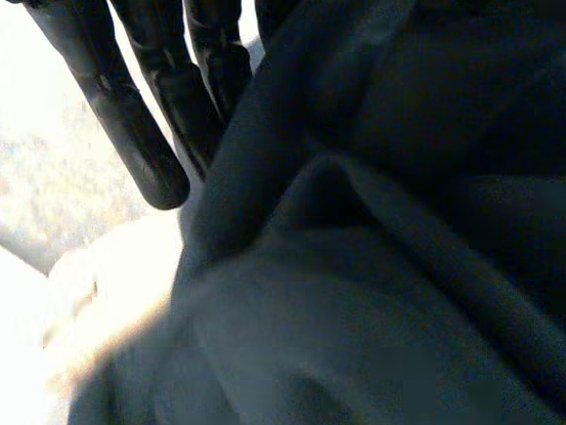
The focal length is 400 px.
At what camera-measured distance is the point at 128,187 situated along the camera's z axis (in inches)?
18.14

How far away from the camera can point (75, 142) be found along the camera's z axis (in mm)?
439

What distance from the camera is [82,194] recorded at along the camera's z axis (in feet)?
1.48

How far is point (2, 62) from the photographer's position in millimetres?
409

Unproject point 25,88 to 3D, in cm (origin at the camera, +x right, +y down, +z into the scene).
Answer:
(-27.7, -13.3, 41.8)

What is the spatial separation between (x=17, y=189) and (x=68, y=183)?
0.174 ft

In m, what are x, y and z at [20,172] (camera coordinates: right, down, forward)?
(-0.289, -0.044, 0.432)

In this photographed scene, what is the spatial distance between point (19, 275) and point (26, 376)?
106mm

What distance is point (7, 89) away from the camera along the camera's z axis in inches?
16.32

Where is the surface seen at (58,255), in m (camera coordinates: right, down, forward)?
(-0.260, 0.050, 0.458)

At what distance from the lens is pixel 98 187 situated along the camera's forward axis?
453 millimetres

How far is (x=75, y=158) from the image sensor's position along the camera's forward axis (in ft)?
1.45

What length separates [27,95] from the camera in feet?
1.38

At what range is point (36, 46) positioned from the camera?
413 mm
